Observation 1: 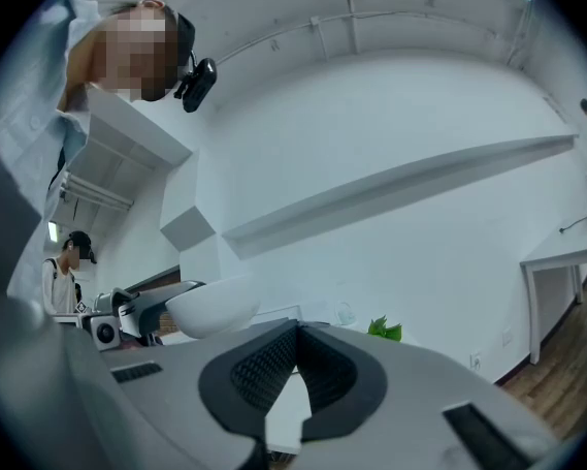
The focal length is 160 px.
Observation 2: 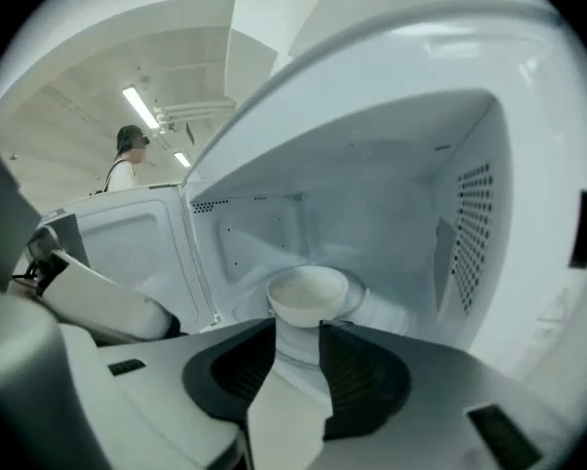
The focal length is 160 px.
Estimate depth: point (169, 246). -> about 188 millimeters
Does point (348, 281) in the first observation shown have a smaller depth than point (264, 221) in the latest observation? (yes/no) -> no
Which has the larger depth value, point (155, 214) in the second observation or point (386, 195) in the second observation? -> point (386, 195) in the second observation
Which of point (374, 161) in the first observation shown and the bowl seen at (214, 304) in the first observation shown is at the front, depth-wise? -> the bowl seen at (214, 304) in the first observation shown
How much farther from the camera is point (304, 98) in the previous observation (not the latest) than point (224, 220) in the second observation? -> 748 millimeters
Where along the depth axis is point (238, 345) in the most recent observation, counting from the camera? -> about 64 millimeters
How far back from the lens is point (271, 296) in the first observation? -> about 850 millimeters
